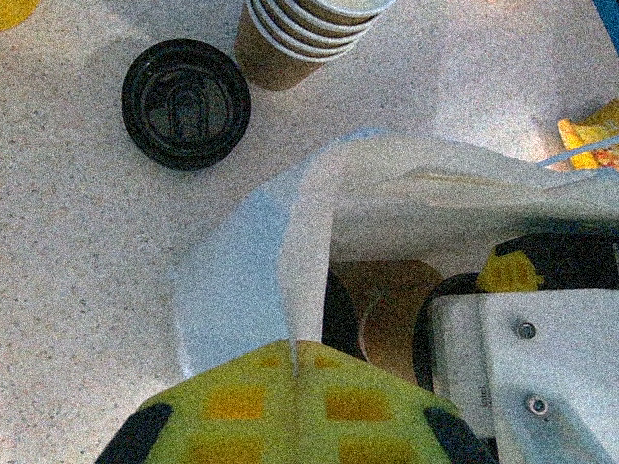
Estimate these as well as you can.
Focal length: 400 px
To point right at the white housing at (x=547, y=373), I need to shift 7.1 cm right and 1.7 cm down.
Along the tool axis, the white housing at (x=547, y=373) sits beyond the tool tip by 1.3 cm.
